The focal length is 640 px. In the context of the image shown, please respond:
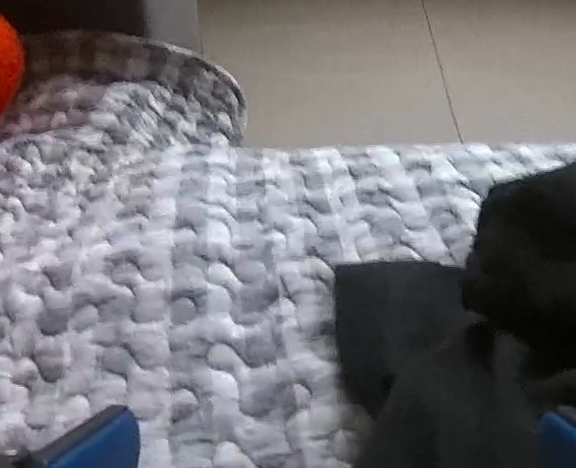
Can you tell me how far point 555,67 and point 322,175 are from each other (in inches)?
48.36

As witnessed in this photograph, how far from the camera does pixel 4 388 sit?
0.861ft

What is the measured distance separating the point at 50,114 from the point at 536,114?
1.04m

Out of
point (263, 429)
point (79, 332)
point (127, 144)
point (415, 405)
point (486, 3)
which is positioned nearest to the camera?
point (415, 405)

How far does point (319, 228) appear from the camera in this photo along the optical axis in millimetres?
340

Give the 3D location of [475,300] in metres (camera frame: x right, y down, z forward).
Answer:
(0.073, 0.026, 0.239)

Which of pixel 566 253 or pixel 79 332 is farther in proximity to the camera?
pixel 79 332

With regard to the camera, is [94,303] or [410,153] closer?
[94,303]

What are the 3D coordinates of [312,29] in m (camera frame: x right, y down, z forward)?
(0.058, -0.535, 1.606)

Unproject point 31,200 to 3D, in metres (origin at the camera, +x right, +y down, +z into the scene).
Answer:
(-0.168, -0.023, 0.391)

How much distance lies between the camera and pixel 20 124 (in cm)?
47.6

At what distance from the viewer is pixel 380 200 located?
35.6 centimetres

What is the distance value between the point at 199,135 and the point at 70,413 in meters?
0.35

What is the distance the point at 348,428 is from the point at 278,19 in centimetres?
158.6

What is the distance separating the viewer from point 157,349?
0.27 meters

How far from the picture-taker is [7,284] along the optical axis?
30.6 cm

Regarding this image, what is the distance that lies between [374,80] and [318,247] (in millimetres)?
1114

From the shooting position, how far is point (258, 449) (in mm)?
239

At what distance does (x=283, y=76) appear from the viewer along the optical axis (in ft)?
4.66

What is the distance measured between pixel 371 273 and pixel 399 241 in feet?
0.12

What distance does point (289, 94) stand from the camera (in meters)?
1.35

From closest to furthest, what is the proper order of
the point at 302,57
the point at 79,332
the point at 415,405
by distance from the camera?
the point at 415,405
the point at 79,332
the point at 302,57

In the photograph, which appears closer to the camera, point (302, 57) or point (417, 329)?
point (417, 329)
